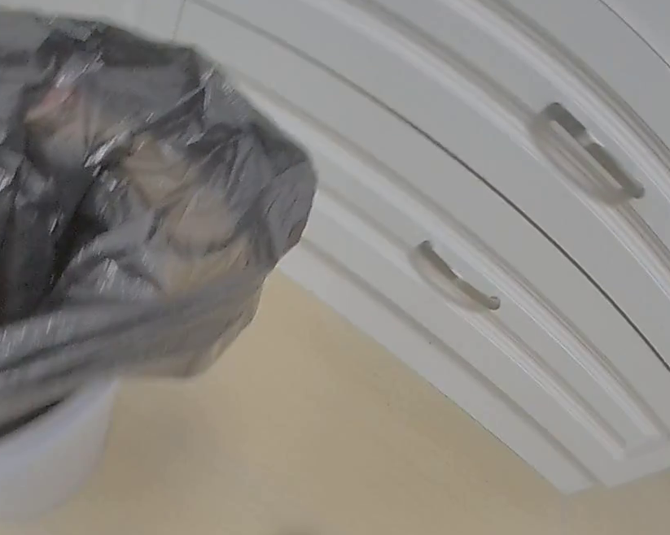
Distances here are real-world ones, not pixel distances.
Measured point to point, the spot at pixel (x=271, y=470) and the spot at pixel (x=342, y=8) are 0.445 metres apart.
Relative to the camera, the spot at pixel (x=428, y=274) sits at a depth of 0.486 metres.
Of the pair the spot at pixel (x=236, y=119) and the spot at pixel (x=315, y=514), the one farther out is the spot at pixel (x=315, y=514).
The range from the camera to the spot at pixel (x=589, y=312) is 0.426 metres.
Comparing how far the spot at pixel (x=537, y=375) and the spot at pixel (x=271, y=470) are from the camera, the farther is the spot at pixel (x=537, y=375).
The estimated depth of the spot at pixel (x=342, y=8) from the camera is 0.368 metres.
